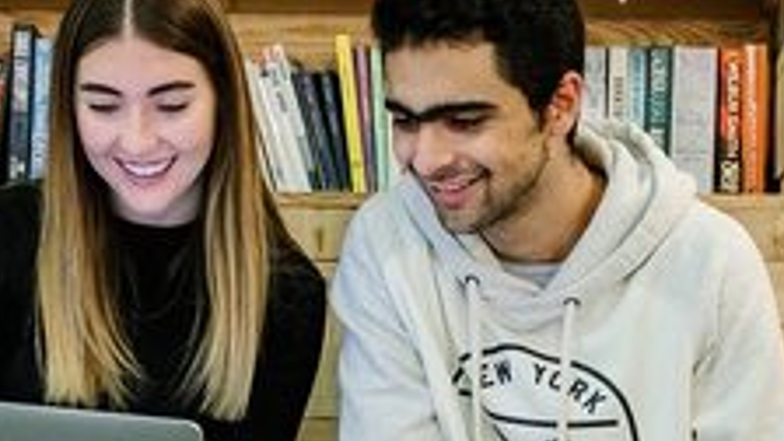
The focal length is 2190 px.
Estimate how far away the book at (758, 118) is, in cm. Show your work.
Edges: (756, 42), (756, 195)
Actual span ≈ 18.7 cm
Apparent span = 195 − 42 = 153 px
Distance from the camera = focal length × actual span ÷ apparent span = 2190 × 18.7 ÷ 153 = 267.7 cm
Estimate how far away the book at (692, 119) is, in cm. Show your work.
Edges: (704, 45), (698, 193)
Actual span ≈ 18.1 cm
Apparent span = √((704 − 698)² + (193 − 45)²) = 148 px
Distance from the camera = focal length × actual span ÷ apparent span = 2190 × 18.1 ÷ 148 = 267.8 cm
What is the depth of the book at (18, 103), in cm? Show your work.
Edges: (22, 24), (17, 180)
Actual span ≈ 19.2 cm
Apparent span = √((22 − 17)² + (180 − 24)²) = 156 px
Distance from the camera = focal length × actual span ÷ apparent span = 2190 × 19.2 ÷ 156 = 269.5 cm
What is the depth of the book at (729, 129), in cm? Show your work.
Edges: (730, 45), (727, 195)
Actual span ≈ 18.3 cm
Apparent span = √((730 − 727)² + (195 − 45)²) = 150 px
Distance from the camera = focal length × actual span ÷ apparent span = 2190 × 18.3 ÷ 150 = 267.2 cm
